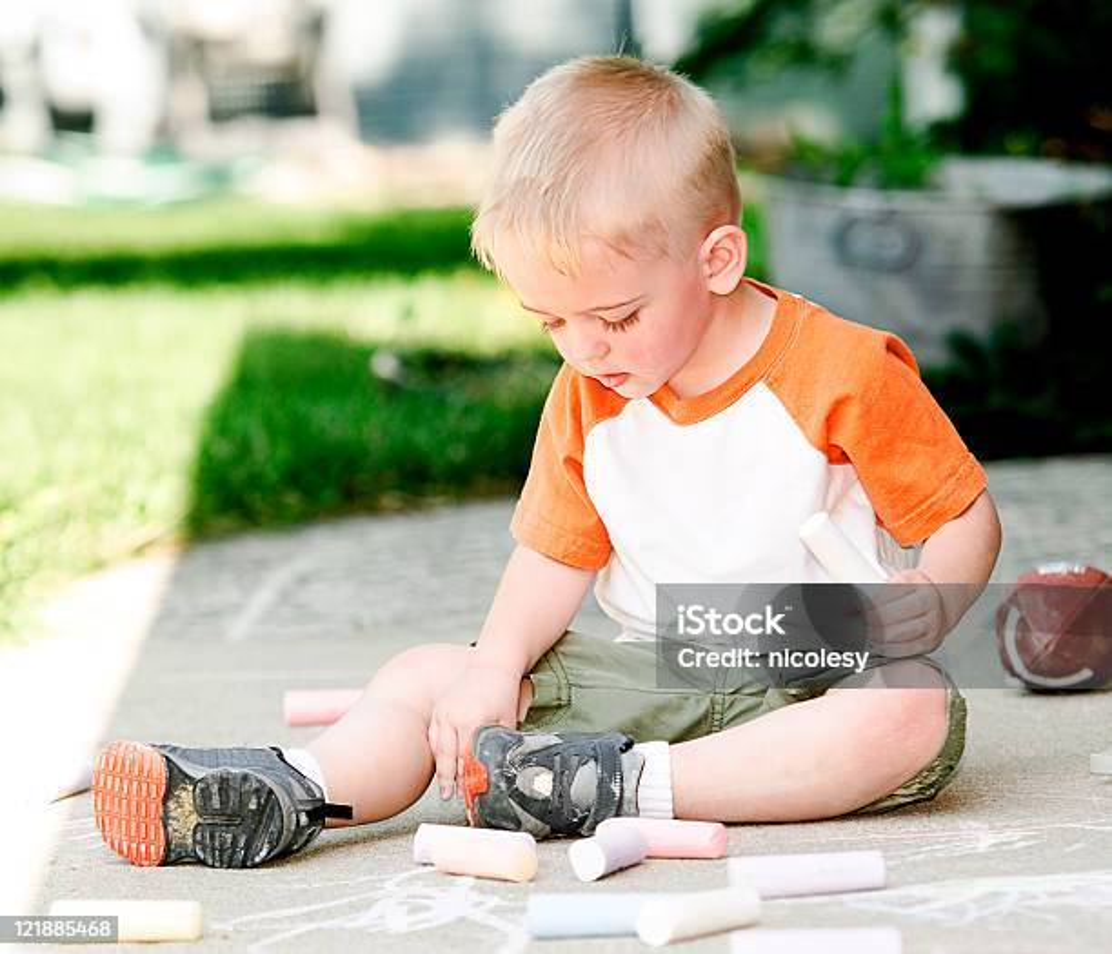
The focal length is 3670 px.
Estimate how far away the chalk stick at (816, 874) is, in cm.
244.2
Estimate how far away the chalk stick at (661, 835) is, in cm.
254.4
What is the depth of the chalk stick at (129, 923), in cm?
240.9
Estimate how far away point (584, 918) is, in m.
2.378
